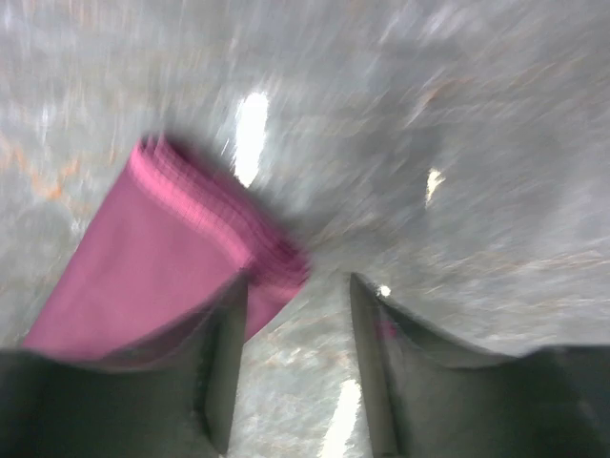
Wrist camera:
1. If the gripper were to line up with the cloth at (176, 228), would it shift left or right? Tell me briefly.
The answer is left.
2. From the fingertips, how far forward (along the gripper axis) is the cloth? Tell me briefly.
Looks like 0.023 m.
